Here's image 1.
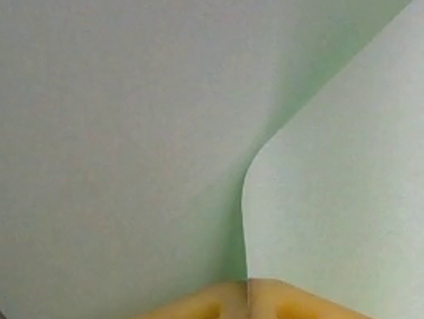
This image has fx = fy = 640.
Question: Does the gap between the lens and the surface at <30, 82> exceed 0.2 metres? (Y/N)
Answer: N

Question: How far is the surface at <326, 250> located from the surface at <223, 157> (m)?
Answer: 0.026 metres

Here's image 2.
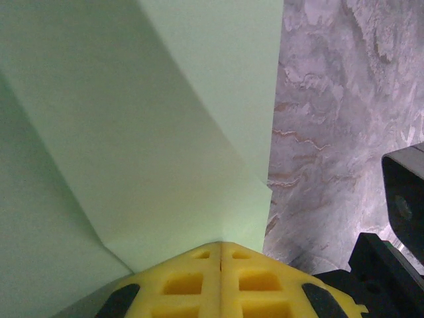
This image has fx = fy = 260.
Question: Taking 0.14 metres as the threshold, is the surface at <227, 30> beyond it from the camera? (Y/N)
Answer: N

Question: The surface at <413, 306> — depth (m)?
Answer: 0.102 metres

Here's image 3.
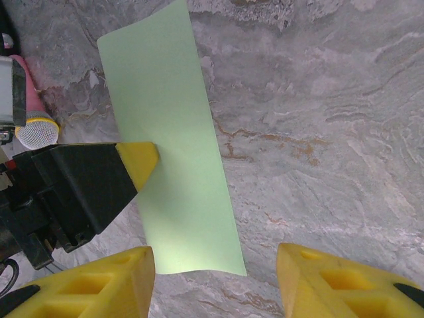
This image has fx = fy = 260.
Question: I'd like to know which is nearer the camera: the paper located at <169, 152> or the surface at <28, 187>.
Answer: The surface at <28, 187>

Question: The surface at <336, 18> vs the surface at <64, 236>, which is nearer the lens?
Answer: The surface at <336, 18>

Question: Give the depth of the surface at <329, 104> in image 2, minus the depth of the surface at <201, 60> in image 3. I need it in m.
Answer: -0.051 metres

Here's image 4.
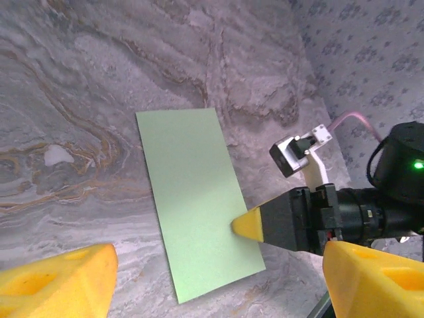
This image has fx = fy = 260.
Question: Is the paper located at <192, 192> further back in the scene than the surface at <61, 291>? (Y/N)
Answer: Y

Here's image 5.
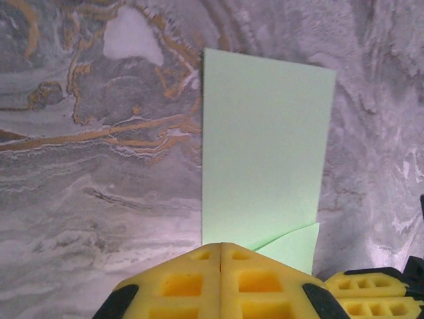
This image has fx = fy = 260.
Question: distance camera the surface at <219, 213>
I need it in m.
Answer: 0.129 metres

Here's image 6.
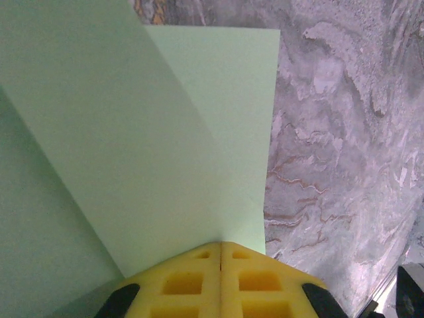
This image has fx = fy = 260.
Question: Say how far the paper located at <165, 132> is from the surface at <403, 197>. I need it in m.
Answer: 0.355 metres

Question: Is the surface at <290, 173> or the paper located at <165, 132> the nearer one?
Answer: The paper located at <165, 132>

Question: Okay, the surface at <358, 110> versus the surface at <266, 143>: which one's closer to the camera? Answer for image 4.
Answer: The surface at <266, 143>

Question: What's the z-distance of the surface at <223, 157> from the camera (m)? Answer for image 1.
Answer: 0.097 metres

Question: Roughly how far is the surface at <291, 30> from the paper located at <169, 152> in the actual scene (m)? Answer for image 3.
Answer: 0.127 metres

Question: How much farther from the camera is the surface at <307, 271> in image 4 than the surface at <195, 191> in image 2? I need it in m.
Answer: 0.328 metres

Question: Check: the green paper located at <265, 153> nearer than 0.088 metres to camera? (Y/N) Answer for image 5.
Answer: N

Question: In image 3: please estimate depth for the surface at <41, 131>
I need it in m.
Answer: 0.350 metres

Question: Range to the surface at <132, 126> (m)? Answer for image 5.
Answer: 0.094 metres

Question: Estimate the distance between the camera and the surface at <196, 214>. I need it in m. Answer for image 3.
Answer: 0.207 metres

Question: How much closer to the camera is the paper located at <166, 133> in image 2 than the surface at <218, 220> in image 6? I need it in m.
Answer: 0.024 metres

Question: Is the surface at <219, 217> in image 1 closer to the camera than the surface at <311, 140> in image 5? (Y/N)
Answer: Y

